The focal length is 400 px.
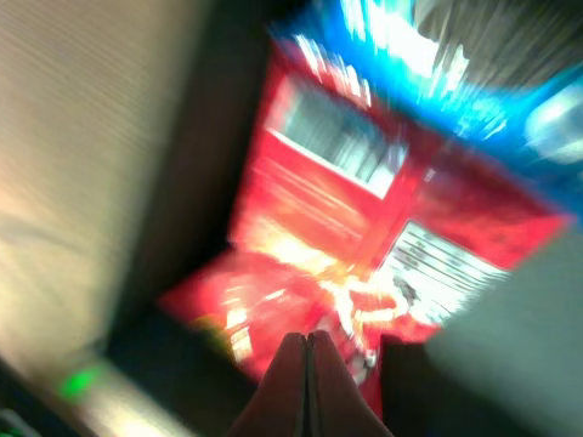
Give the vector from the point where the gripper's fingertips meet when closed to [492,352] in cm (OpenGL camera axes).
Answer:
(8.6, -2.4, -7.5)

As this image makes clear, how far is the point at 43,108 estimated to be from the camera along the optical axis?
0.243 meters

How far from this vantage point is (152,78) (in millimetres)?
201

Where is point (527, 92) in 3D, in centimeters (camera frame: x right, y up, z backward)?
(8.0, 4.2, -13.0)

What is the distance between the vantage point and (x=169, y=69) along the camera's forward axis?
195 millimetres

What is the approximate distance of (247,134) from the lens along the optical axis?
18.7 cm

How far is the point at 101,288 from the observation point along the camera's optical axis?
0.278 meters

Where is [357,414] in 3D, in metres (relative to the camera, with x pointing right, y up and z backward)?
(0.010, -0.031, -0.061)

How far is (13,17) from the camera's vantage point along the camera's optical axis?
228 mm

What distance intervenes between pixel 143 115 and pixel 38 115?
8.8 cm

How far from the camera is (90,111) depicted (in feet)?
0.744

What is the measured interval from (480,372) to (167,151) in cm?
18.9

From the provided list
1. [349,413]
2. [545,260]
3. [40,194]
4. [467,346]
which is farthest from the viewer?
[40,194]

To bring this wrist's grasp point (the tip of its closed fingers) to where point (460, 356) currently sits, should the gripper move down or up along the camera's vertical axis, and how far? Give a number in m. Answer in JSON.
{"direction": "down", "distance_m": 0.028}

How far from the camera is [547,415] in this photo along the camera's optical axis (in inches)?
6.61

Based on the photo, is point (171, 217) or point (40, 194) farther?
point (40, 194)

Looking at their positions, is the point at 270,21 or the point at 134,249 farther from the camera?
the point at 134,249

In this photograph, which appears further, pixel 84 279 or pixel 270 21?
pixel 84 279

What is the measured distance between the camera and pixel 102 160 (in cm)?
23.6

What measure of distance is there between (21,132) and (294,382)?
0.898 feet

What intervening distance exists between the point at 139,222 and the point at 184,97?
8.5 cm

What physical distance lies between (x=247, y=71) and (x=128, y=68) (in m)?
0.072

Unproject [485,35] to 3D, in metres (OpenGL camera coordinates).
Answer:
(0.065, 0.061, -0.129)

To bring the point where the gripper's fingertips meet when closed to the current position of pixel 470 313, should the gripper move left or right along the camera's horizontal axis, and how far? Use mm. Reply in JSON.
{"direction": "right", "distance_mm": 75}

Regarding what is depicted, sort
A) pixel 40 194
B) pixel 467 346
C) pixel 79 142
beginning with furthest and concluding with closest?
1. pixel 40 194
2. pixel 79 142
3. pixel 467 346

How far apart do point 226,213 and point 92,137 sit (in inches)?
3.82

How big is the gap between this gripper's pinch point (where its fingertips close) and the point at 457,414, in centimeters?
13.4
